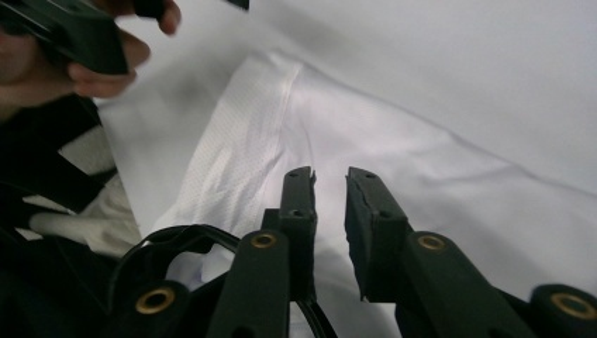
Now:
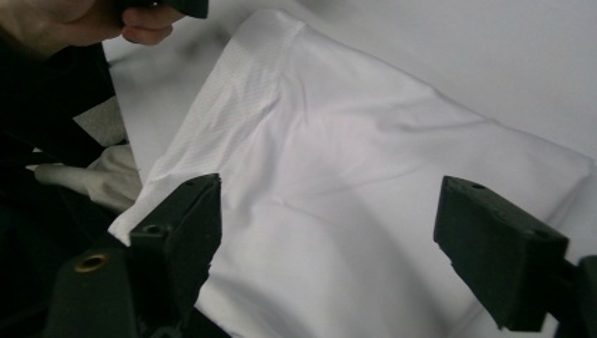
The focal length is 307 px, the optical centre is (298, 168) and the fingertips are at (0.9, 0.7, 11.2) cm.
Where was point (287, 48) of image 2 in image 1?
[287, 96]
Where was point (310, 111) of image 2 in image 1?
[318, 163]
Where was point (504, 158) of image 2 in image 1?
[540, 215]
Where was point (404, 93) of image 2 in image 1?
[419, 140]
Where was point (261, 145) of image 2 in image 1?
[270, 203]
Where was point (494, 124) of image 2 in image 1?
[522, 172]
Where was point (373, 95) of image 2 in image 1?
[386, 143]
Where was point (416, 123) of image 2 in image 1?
[436, 174]
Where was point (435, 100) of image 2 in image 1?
[454, 147]
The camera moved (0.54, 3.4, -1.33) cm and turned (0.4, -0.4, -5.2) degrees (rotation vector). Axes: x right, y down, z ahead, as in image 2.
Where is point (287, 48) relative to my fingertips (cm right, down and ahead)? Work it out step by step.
Same point in image 1: (287, 96)
Lens distortion: small
Corrected for the turn = (287, 96) rotated by (-0.4, 0.4, 5.2) degrees = (296, 98)
Parallax in y = 98 - 48 = 50 px
Pixels from centre = 98 - 168 = -70 px
Depth = (focal length · move down - pixels from centre · move ahead) / parallax = (307 · 3.4 - (-70) · (-1.33)) / 50 = (1043.8 - 93.1) / 50 = 950.7 / 50 = 19.0 cm
Right of the camera = (x - centre x) · depth / focal length = (287 - 298) · 19.0 / 307 = -0.7 cm
Down from the camera = (y - centre y) · depth / focal length = (48 - 168) · 19.0 / 307 = -7.4 cm
Offset = (right, down, depth) - fingertips = (-0.7, -7.4, 19.0) - (0.9, 0.7, 11.2) = (-1.6, -8.1, 7.8) cm
Between the fingers? no
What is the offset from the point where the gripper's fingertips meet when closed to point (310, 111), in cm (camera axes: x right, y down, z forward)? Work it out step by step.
Same point in image 1: (318, 163)
Lens distortion: small
Corrected for the turn = (318, 163) rotated by (-0.4, 0.4, 5.2) degrees = (320, 167)
Parallax in y = 167 - 111 = 56 px
Pixels from centre = 167 - 168 = -1 px
Depth = (focal length · move down - pixels from centre · move ahead) / parallax = (307 · 3.4 - (-1) · (-1.33)) / 56 = (1043.8 - 1.33) / 56 = 1042.47 / 56 = 18.6 cm
Right of the camera = (x - centre x) · depth / focal length = (310 - 298) · 18.6 / 307 = 0.7 cm
Down from the camera = (y - centre y) · depth / focal length = (111 - 168) · 18.6 / 307 = -3.5 cm
Offset = (right, down, depth) - fingertips = (0.7, -3.5, 18.6) - (0.9, 0.7, 11.2) = (-0.2, -4.2, 7.4) cm
Between the fingers? no
